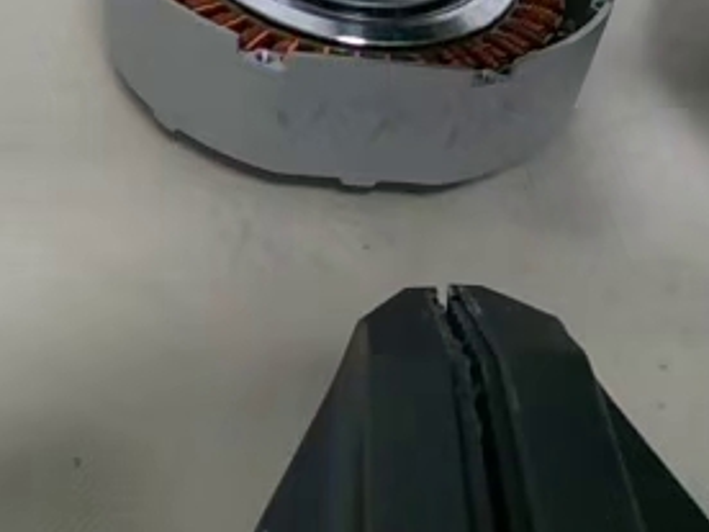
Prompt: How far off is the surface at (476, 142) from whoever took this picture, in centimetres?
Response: Around 17 centimetres.

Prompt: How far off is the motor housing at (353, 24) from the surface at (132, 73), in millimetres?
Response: About 40 millimetres.

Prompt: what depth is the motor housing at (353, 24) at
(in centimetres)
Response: Approximately 17 centimetres.

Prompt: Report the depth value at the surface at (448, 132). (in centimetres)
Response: The depth is 16 centimetres.

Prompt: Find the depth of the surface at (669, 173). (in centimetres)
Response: The camera is 19 centimetres from the surface at (669, 173).

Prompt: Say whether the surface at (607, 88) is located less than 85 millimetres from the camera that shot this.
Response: no

